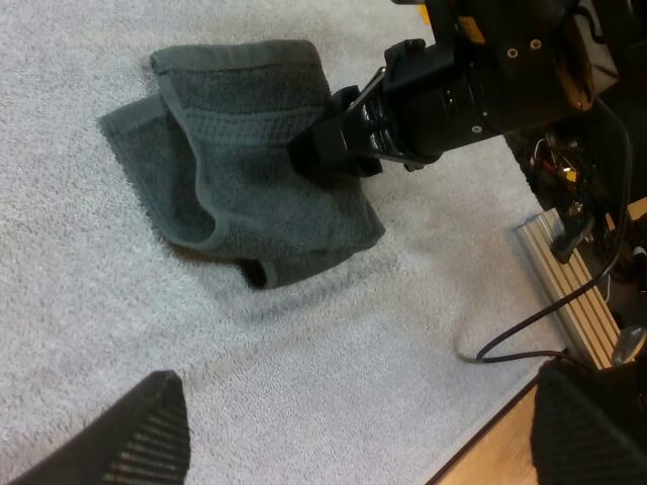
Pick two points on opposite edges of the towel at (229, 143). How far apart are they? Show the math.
Actual span ~ 16.0 cm
Opposite edges: (193, 45), (282, 284)
Span in pixels = sqrt((282 - 193)**2 + (284 - 45)**2) = 255 px
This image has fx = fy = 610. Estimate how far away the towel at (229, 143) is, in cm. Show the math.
Depth = focal length * actual span / span in pixels = 610 * 16.0 / 255 = 38.3 cm
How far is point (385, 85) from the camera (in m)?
0.336
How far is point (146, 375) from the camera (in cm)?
33.6
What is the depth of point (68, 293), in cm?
32.6
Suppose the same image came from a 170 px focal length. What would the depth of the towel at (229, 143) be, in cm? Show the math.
Depth = focal length * actual span / span in pixels = 170 * 16.0 / 255 = 10.7 cm
